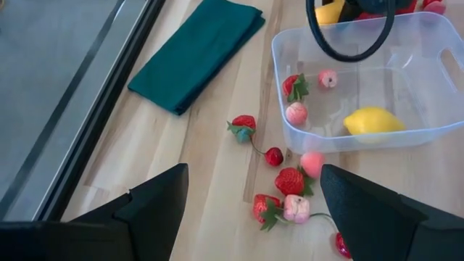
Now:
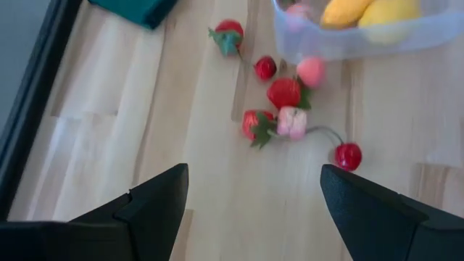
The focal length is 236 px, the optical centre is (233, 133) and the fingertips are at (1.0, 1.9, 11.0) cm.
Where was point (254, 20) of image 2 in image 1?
[265, 113]
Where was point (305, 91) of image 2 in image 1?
[308, 180]
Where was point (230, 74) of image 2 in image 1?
[244, 158]
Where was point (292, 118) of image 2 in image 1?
[297, 205]
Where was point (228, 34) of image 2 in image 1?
[243, 128]
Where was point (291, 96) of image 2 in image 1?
[295, 186]
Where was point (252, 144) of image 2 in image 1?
[261, 228]
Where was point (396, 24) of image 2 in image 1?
[381, 134]
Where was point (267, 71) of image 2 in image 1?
[275, 160]
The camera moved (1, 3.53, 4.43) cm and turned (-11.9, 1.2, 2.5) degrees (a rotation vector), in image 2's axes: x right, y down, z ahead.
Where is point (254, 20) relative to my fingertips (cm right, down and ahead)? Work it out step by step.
In image 1: (265, 113)
Lens distortion: small
With the camera's turn undone = (265, 113) rotated by (11.9, -1.2, -2.5) degrees = (259, 61)
Shift in y = 61 - 20 = 41 px
Pixels from centre = 61 - 133 = -72 px
Depth = (focal length * move down - pixels from centre * move ahead) / shift = (236 * 3.53 - (-72) * 4.43) / 41 = (833.08 - (-318.96)) / 41 = 1152.04 / 41 = 28.1 cm
Right of the camera = (x - centre x) * depth / focal length = (254 - 233) * 28.1 / 236 = 2.5 cm
Down from the camera = (y - centre y) * depth / focal length = (20 - 133) * 28.1 / 236 = -13.5 cm
Offset = (right, down, depth) - fingertips = (2.5, -13.5, 28.1) - (1.0, 1.9, 11.0) = (1.5, -15.4, 17.1) cm
Between the fingers? no
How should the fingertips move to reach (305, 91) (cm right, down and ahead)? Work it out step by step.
In image 1: (308, 180)
Lens distortion: small
With the camera's turn undone = (308, 180) rotated by (11.9, -1.2, -2.5) degrees = (302, 127)
Shift in y = 127 - 91 = 36 px
Pixels from centre = 127 - 133 = -6 px
Depth = (focal length * move down - pixels from centre * move ahead) / shift = (236 * 3.53 - (-6) * 4.43) / 36 = (833.08 - (-26.58)) / 36 = 859.66 / 36 = 23.9 cm
Right of the camera = (x - centre x) * depth / focal length = (305 - 233) * 23.9 / 236 = 7.3 cm
Down from the camera = (y - centre y) * depth / focal length = (91 - 133) * 23.9 / 236 = -4.3 cm
Offset = (right, down, depth) - fingertips = (7.3, -4.3, 23.9) - (1.0, 1.9, 11.0) = (6.3, -6.2, 12.9) cm
Between the fingers? no
